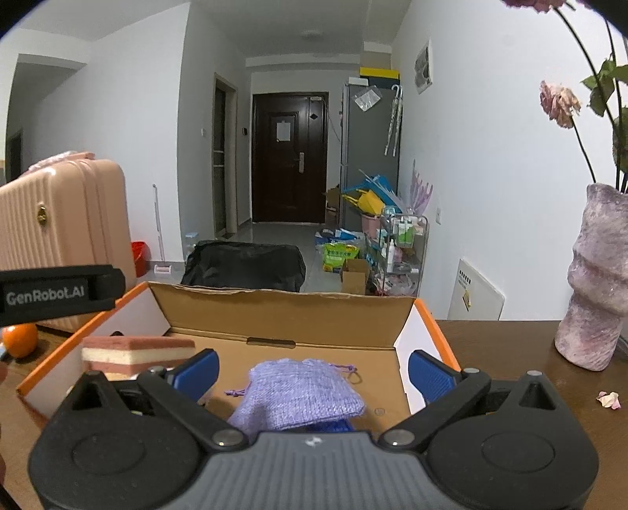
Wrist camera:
> Tell me the distance between the camera and pixel (126,166).
Estimated at 2.21m.
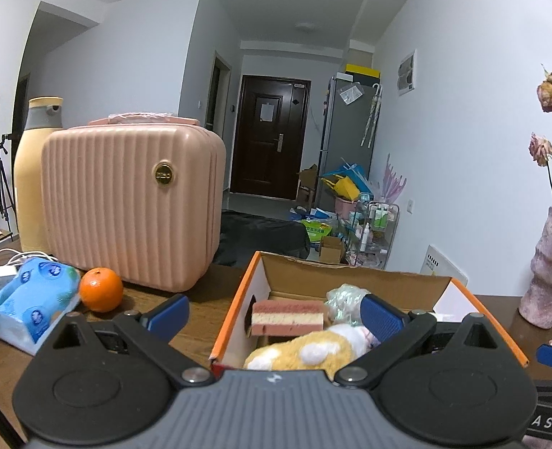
> Tell me the distance between the camera and pixel (490,142).
Estimated at 0.82m.
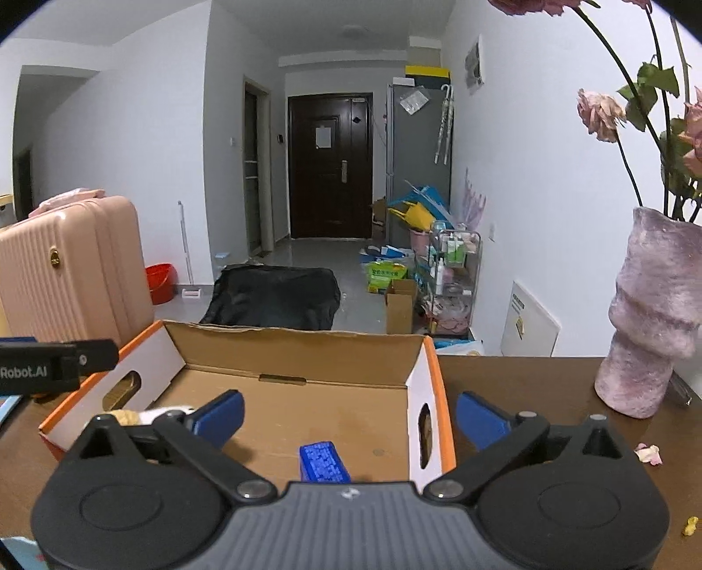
> Tell me the distance between the camera and pixel (173,136).
Estimated at 2.09m.
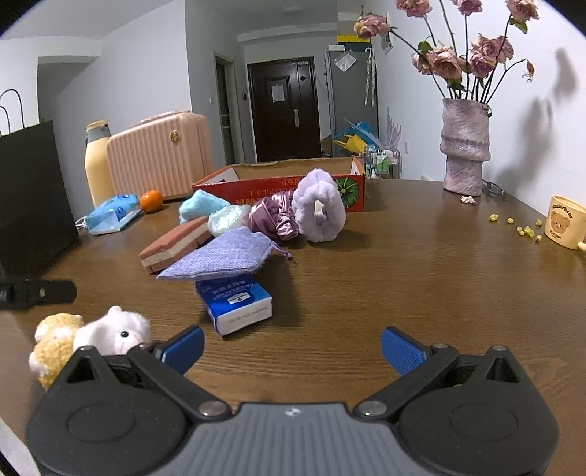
> Tell me the distance between the camera and pixel (306,43).
Estimated at 3.55m.
